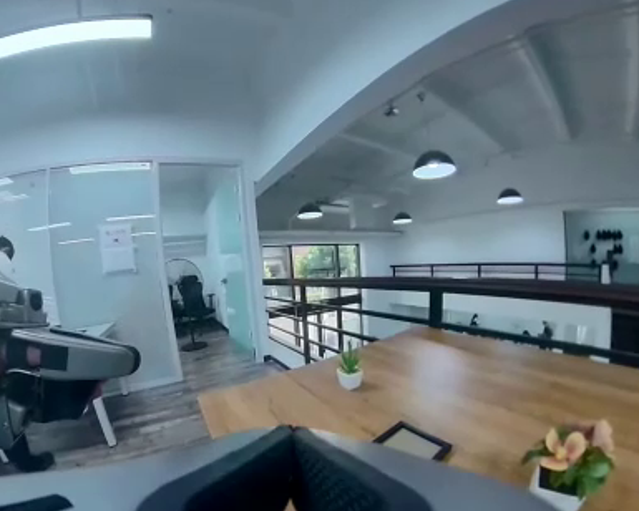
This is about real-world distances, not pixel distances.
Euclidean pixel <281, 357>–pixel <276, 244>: 11 ft
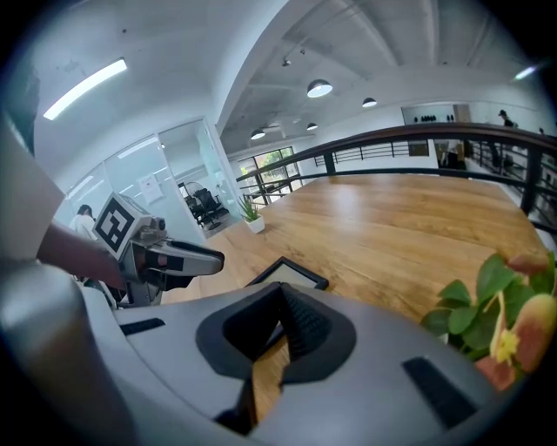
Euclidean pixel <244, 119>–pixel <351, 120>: 14 ft
